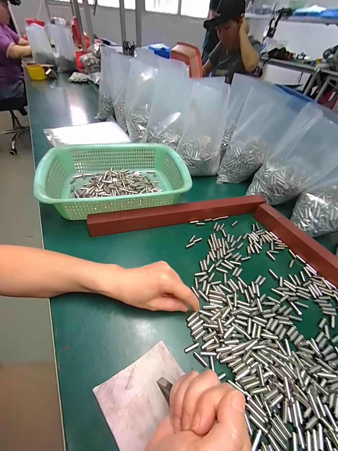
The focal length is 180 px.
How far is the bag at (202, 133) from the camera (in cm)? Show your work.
Edge pixels: (210, 77), (195, 176)
Actual size ≈ 27.1 cm
Size in pixels = √((210 − 195)² + (176 − 77)²) = 100 px
Distance = focal length × actual size / size in pixels = 180 × 27.1 / 100 = 48.8 cm
